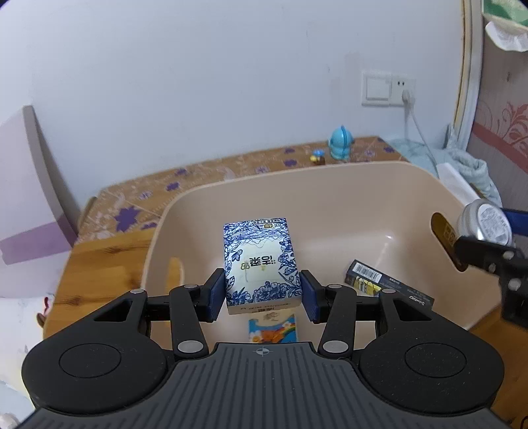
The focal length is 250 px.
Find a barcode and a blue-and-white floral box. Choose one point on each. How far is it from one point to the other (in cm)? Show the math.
Barcode: pixel (360, 268), depth ≈ 26.2 cm
Blue-and-white floral box: pixel (261, 267), depth ≈ 14.4 cm
Gap in the image plane ≈ 11.6 cm
Depth gap = 26.2 − 14.4 = 11.8 cm
Distance = √(gap in the image plane² + depth gap²) = √(11.6² + 11.8²) = 16.5 cm
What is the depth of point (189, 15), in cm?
33.5
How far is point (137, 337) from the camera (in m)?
0.061
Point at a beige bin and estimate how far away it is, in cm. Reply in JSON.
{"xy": [371, 213], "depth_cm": 29.8}
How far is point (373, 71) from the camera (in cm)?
46.9
